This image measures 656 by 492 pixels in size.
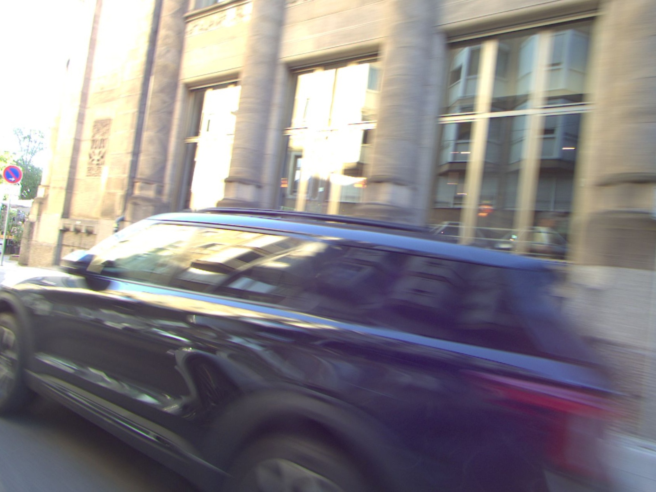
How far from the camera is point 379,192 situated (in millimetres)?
6553

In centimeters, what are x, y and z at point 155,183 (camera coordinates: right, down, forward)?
(-431, -150, 1013)

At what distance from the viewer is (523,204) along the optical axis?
6.10m

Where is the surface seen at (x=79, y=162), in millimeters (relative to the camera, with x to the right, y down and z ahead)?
(-7308, -2359, 11910)

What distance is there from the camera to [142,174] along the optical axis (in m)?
10.1

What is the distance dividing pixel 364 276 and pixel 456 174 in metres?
6.38

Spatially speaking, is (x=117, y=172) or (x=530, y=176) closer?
(x=530, y=176)

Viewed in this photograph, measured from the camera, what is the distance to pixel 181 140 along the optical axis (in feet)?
34.5

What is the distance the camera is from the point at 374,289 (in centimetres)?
186

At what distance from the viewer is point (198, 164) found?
10.1 metres

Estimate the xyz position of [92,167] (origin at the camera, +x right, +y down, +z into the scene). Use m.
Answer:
(-6.70, -2.13, 11.49)

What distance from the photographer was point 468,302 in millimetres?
1653

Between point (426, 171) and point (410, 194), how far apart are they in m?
0.53

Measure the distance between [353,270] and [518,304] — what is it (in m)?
0.70

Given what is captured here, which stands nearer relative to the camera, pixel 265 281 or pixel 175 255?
pixel 265 281

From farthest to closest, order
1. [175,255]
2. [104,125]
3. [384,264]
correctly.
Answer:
[104,125] > [175,255] > [384,264]

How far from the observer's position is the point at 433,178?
6923 mm

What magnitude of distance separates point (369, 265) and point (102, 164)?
11.6m

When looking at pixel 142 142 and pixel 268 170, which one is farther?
pixel 142 142

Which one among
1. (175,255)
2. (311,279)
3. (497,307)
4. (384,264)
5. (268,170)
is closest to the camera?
(497,307)

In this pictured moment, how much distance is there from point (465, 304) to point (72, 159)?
13245mm

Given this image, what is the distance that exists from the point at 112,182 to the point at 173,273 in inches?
372

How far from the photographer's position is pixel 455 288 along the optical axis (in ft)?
5.45
